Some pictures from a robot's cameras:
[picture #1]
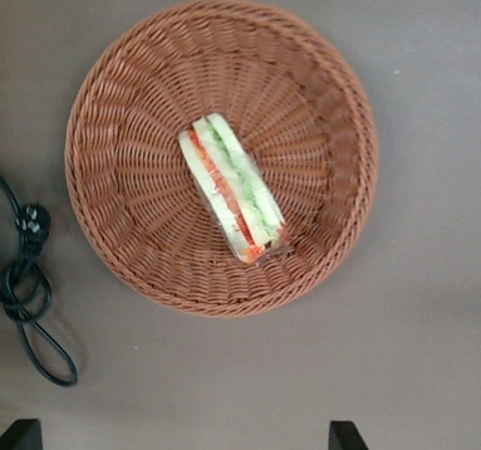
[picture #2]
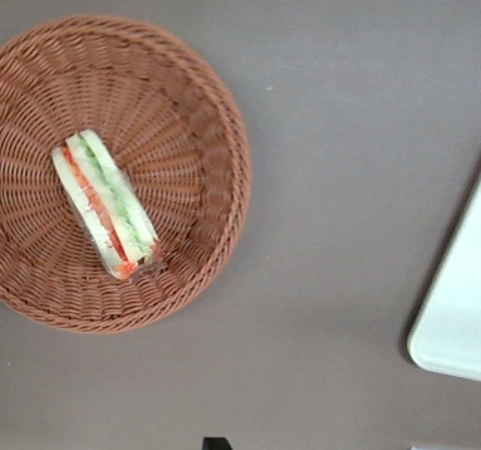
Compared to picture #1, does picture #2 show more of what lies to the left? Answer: no
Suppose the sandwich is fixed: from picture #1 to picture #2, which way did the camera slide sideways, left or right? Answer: right
